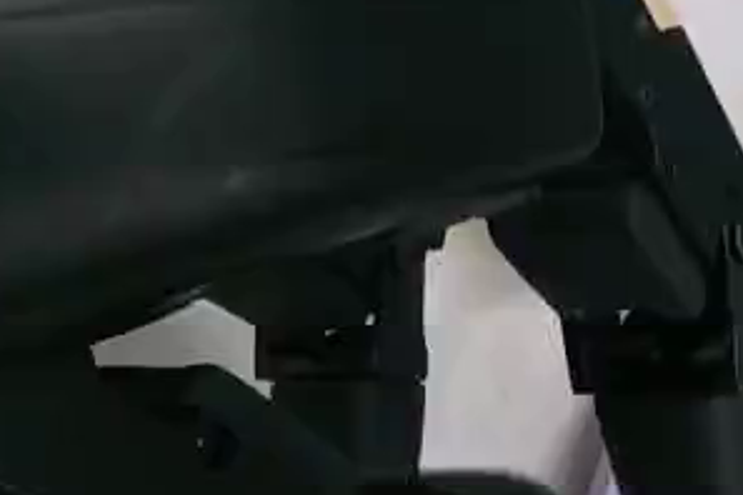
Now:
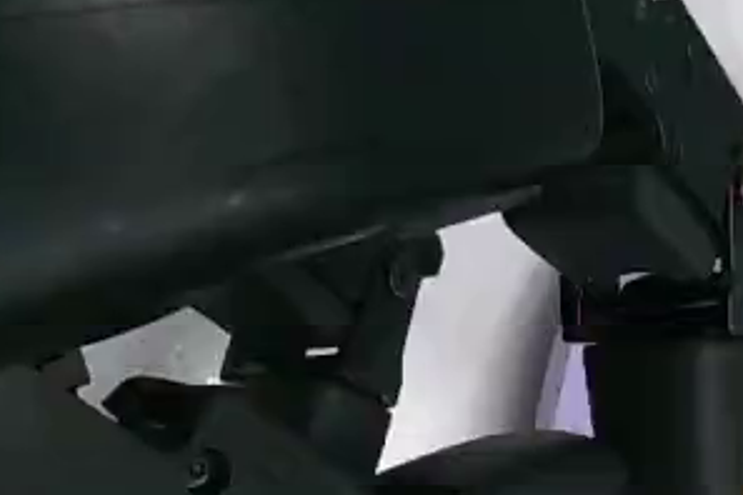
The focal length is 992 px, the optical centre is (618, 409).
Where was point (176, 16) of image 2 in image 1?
on the gripper
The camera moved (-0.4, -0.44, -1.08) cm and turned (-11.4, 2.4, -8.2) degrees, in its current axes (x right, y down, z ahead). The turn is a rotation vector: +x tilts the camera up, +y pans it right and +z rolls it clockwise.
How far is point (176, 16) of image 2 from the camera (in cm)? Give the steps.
Match in image 1: it moves with the camera, so can't triangulate
Estimated depth ~ 5.8 cm
